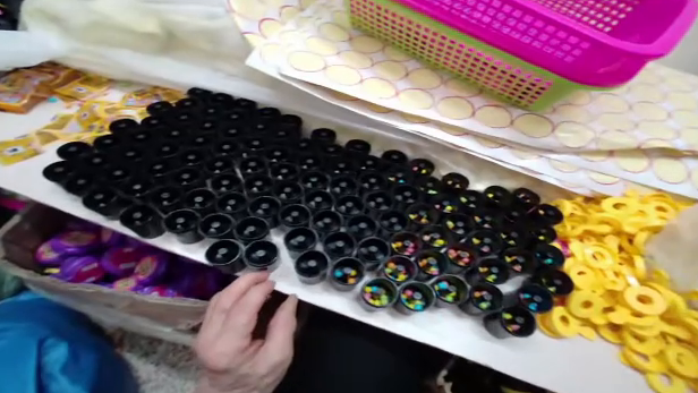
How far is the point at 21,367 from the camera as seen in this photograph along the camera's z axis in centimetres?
52.0

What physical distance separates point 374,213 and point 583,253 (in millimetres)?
213

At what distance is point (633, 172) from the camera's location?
1.235 feet

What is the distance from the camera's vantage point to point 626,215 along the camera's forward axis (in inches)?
13.99

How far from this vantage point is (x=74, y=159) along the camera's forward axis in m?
0.376

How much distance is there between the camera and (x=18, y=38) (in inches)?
16.21

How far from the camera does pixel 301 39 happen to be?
0.381 m

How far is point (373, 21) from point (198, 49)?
221mm

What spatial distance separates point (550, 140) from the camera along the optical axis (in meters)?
0.368

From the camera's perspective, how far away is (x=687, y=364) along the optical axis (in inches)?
12.92

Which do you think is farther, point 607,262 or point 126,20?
point 126,20

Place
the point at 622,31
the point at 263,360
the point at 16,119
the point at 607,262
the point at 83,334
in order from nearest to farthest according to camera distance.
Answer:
the point at 263,360
the point at 607,262
the point at 622,31
the point at 16,119
the point at 83,334

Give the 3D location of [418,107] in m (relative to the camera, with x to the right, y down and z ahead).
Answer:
(0.076, -0.128, 0.375)

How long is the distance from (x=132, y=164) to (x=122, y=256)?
0.212 metres

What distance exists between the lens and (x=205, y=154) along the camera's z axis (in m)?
0.394

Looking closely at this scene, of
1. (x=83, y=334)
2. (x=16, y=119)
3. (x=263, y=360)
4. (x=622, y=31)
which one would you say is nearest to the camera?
(x=263, y=360)

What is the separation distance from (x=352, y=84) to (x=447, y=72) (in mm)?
113

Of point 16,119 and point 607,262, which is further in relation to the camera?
point 16,119

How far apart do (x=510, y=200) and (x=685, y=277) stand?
0.172 m

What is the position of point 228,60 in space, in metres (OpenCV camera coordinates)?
(-0.149, -0.224, 0.430)

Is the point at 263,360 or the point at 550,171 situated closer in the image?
the point at 263,360

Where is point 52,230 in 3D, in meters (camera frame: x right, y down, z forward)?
(-0.414, 0.059, 0.538)

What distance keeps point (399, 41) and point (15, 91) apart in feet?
1.564
